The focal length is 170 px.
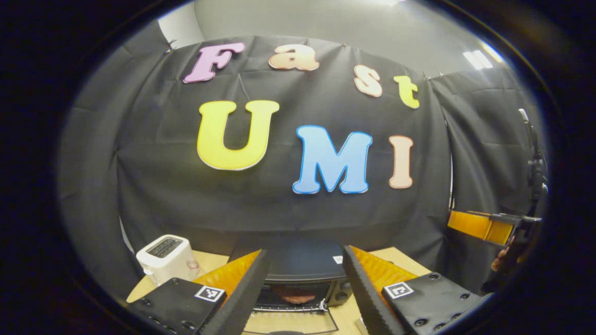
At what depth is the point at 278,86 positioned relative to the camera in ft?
2.157

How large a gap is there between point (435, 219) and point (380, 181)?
0.549 meters

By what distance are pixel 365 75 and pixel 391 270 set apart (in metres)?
0.952

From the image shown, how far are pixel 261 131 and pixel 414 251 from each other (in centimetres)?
120.9

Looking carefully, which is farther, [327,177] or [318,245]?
[327,177]

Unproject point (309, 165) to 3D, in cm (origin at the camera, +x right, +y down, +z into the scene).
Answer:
(4.8, -1.0, 68.5)

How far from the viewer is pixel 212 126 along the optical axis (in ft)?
2.014

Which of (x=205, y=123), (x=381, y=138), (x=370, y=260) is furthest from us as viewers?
(x=381, y=138)

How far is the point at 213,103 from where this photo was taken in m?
0.611

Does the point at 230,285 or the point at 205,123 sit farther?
the point at 205,123

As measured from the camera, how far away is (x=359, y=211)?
0.720 meters

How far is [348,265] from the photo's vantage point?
0.112 metres

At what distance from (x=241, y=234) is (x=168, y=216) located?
0.387 meters

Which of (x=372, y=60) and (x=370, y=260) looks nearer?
(x=370, y=260)

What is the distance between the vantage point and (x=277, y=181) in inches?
26.21

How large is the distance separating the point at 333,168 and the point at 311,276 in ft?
1.641

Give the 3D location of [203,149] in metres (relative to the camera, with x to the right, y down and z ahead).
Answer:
(-0.395, -0.092, 0.608)

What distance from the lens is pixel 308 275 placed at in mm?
315

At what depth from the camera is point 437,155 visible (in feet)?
2.514

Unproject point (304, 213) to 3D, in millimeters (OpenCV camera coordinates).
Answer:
(27, 223, 681)

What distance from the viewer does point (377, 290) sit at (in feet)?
0.198

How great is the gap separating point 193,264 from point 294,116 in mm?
689

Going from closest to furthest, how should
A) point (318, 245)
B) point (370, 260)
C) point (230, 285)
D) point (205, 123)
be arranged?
point (230, 285), point (370, 260), point (318, 245), point (205, 123)
